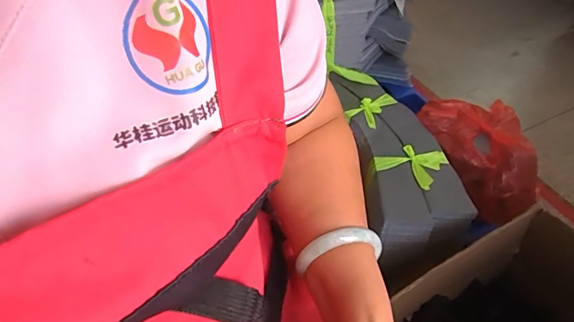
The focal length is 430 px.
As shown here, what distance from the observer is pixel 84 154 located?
17.6 centimetres

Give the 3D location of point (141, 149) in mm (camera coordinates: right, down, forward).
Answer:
(-62, -5, 182)

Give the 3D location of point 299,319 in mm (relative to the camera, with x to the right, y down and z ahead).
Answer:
(10, 130, 348)

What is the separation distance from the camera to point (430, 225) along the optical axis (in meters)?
0.888

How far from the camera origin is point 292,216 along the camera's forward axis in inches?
13.98

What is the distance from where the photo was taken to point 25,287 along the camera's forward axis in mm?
154

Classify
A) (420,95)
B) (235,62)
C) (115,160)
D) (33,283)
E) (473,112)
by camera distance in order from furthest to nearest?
1. (420,95)
2. (473,112)
3. (235,62)
4. (115,160)
5. (33,283)

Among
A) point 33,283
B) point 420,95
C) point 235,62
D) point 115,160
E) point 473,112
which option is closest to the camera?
point 33,283

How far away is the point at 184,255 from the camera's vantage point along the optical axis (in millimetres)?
199

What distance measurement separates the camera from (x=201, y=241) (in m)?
0.207

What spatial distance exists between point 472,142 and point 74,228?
1012 millimetres

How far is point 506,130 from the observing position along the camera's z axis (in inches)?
42.87

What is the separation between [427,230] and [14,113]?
2.797 feet

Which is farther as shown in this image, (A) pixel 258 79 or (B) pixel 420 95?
(B) pixel 420 95

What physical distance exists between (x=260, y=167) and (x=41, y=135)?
0.109 meters

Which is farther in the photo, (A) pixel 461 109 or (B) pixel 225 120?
(A) pixel 461 109

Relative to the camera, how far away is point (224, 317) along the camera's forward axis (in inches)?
9.44

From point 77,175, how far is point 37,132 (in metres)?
0.022

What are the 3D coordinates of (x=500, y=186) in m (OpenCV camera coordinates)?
(0.515, 0.060, 1.026)

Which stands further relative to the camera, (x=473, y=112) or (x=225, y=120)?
(x=473, y=112)

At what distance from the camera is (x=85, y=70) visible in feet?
0.571

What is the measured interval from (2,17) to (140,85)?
0.063m
